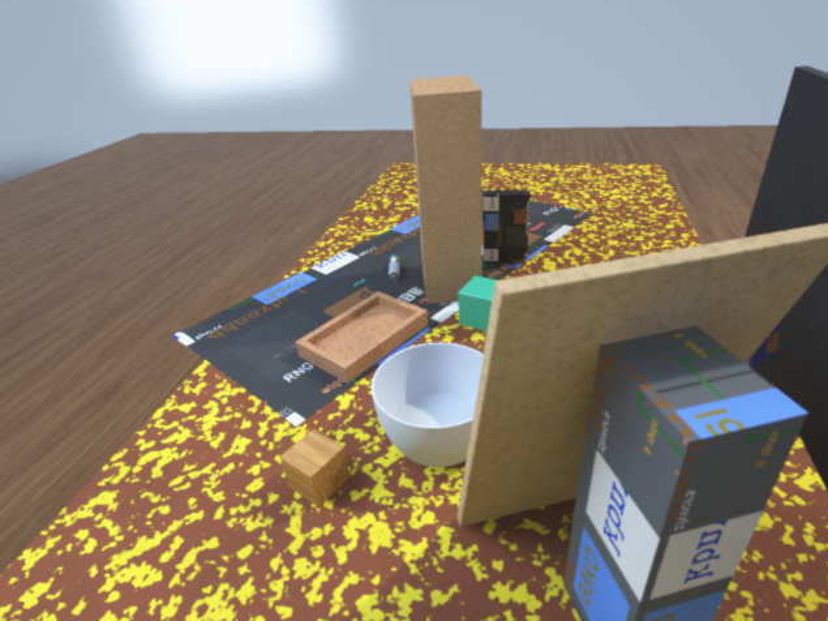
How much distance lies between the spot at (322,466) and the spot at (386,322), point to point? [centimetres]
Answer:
about 22.6cm
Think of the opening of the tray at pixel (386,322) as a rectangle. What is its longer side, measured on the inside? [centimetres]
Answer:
about 11.0cm
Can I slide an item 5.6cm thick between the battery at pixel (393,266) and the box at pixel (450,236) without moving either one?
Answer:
no
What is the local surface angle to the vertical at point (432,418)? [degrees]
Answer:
about 90°
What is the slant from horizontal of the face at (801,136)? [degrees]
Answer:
about 90°
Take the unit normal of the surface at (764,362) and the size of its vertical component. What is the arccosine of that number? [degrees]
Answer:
about 80°
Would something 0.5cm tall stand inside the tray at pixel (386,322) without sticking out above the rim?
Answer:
yes
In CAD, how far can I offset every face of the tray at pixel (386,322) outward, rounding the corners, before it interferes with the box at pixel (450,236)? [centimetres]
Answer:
about 3.2cm
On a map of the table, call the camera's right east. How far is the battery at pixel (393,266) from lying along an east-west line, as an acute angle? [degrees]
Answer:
about 90°
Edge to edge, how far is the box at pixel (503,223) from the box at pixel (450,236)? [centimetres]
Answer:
about 1.6cm
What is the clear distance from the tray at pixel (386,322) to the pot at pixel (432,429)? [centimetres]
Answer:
about 6.3cm
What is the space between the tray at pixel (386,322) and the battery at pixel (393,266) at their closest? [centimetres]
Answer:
about 5.7cm
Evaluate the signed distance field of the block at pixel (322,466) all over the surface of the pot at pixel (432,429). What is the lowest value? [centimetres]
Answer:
about 3.4cm
